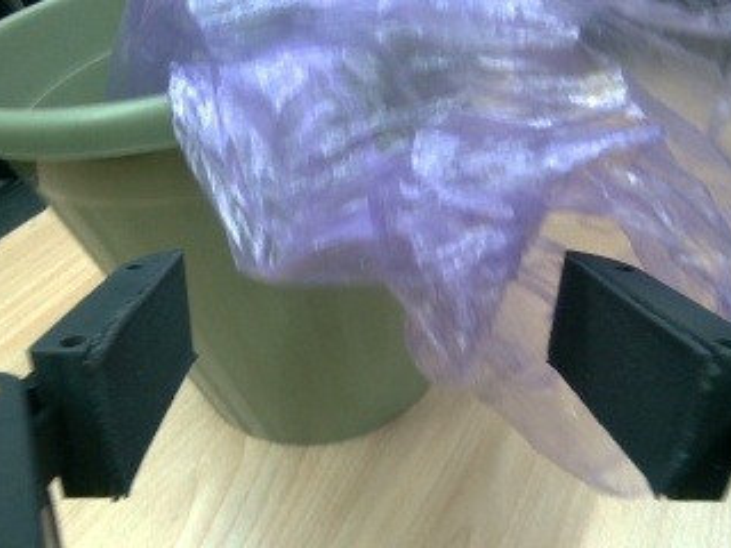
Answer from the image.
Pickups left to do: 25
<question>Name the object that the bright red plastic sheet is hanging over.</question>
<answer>The plastic is purple, not red; it hangs over a green bucket.</answer>
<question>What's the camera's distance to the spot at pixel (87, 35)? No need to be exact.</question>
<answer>The depth is 235 millimeters.</answer>
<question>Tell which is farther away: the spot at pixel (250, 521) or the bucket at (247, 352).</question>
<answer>Farther: the spot at pixel (250, 521)</answer>
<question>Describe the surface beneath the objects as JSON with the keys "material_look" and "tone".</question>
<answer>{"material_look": "wood grain", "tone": "light"}</answer>
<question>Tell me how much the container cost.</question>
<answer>Can't tell from the photo.</answer>
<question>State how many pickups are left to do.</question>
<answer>There are 25 pickups left to do.</answer>
